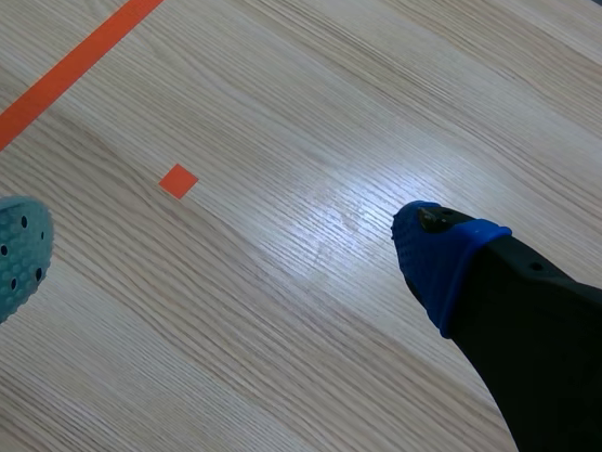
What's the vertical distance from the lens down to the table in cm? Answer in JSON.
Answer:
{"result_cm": 28.2}
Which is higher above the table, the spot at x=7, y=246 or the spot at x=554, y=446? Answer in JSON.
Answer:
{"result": "spot at x=554, y=446"}
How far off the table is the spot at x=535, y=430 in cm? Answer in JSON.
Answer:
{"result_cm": 20.9}
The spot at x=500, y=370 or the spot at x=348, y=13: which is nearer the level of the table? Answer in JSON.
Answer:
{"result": "spot at x=348, y=13"}
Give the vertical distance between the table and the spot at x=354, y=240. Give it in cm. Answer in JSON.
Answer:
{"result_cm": 0.0}
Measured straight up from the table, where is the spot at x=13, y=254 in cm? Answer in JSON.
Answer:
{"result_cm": 18.0}
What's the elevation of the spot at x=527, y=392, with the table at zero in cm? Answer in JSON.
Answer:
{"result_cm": 21.0}
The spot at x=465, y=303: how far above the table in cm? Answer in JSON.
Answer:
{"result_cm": 19.7}
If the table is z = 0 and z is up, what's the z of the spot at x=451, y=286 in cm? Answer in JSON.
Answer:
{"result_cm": 19.7}
